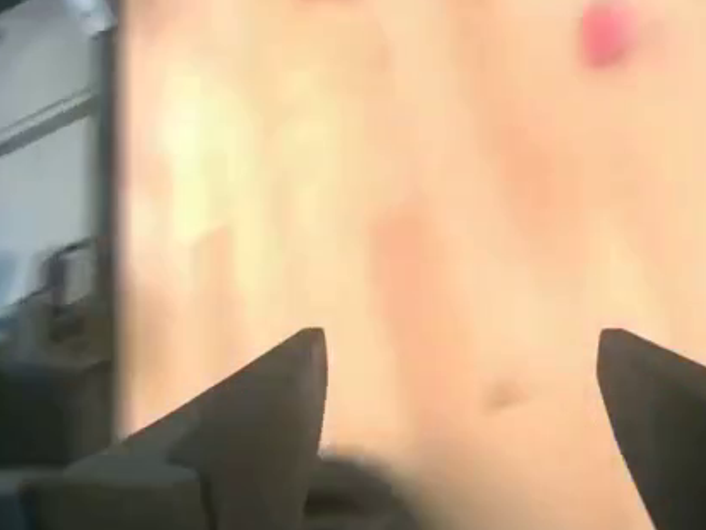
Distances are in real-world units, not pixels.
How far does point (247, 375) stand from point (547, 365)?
0.216 m

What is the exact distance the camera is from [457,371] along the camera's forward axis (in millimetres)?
285

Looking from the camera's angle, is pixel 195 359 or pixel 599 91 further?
pixel 195 359

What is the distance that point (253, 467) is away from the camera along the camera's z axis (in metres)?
0.070

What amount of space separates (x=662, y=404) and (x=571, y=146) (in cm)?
25.3

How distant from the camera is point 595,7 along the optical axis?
33.0 centimetres

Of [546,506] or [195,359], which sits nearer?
[546,506]

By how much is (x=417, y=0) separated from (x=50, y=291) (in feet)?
1.016

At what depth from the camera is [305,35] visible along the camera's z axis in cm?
42.5

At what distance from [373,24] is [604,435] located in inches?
12.30

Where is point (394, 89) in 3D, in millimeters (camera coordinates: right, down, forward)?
(28, -117, 371)

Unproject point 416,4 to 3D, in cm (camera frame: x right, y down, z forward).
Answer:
(4.6, -18.5, 39.2)

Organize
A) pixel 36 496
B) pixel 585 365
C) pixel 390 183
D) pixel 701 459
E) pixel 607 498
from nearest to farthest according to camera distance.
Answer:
pixel 36 496, pixel 701 459, pixel 607 498, pixel 585 365, pixel 390 183

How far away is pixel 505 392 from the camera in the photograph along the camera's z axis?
27.1 centimetres

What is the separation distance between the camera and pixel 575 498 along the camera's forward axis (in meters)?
0.241

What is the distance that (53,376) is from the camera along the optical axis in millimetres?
353

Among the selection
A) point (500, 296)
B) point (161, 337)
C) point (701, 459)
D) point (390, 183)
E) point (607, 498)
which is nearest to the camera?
point (701, 459)

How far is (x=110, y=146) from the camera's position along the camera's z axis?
0.467m

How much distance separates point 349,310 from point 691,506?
0.256 metres

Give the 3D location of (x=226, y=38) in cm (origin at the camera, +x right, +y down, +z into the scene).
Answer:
(-10.0, -18.2, 46.1)

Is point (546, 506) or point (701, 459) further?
point (546, 506)

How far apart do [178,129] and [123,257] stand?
10.6 cm

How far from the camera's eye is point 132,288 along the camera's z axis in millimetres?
401
